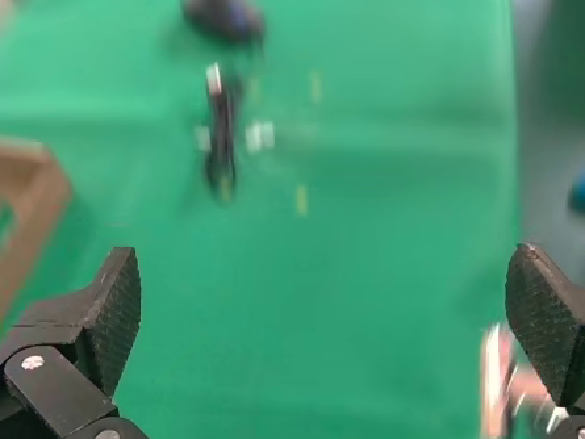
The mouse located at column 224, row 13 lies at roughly 60.8 cm from the camera.
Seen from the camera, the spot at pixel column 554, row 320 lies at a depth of 12.9 cm.
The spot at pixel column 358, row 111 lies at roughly 55.7 cm from the camera.
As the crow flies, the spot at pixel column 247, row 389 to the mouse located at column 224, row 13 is 39.6 cm.
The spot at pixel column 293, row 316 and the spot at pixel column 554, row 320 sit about 31.8 cm from each other.
